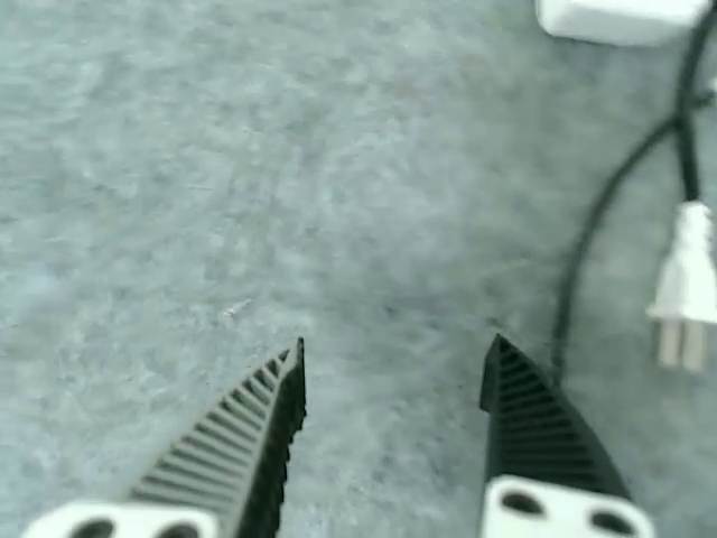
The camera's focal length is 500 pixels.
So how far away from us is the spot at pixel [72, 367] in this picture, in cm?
Its depth is about 16.9 cm.
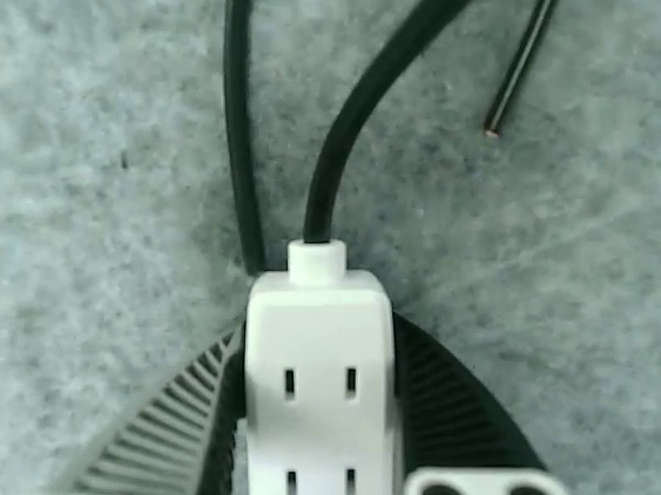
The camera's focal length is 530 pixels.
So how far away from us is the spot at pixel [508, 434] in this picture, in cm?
Its depth is about 8.5 cm.
